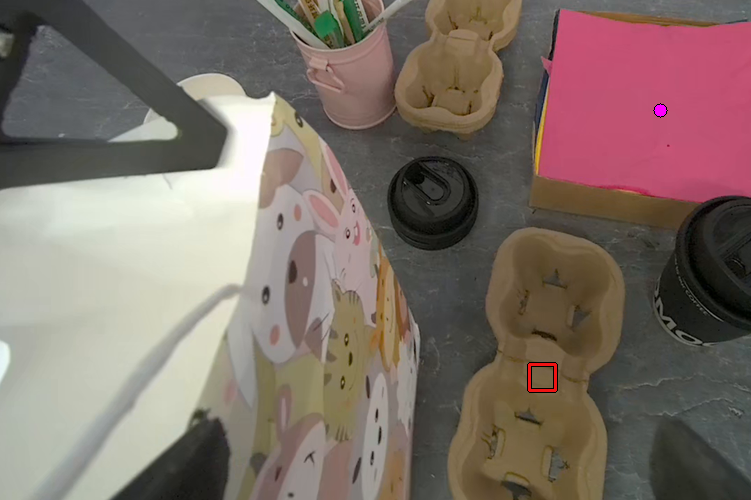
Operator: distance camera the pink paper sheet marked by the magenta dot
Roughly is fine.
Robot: 460 mm.
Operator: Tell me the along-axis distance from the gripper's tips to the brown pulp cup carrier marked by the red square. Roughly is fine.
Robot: The brown pulp cup carrier marked by the red square is 196 mm ahead.
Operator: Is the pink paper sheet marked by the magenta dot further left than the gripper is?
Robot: No
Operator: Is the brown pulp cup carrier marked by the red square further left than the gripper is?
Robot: No
